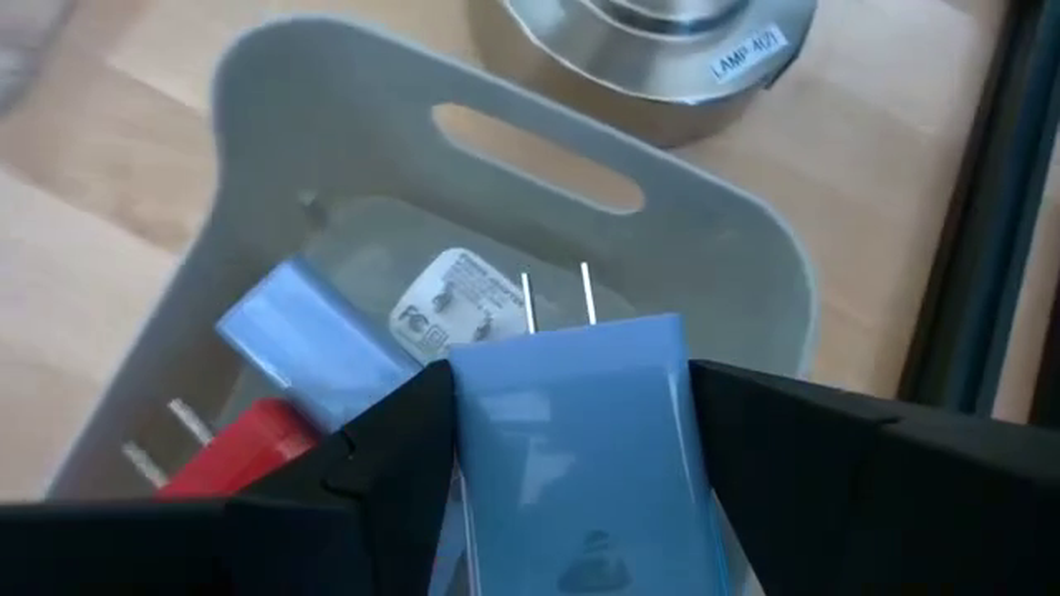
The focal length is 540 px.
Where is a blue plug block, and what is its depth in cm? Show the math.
Location: (587, 489)
Endpoints: (466, 482), (700, 453)
Apparent size = sqrt((700 - 466)**2 + (482 - 453)**2) = 236 px
Real size ~ 4.0 cm
Depth = focal length * real size / apparent size = 540 * 4.0 / 236 = 9.2 cm
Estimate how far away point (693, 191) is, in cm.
12.8
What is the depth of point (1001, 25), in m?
0.25
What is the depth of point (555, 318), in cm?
18.8
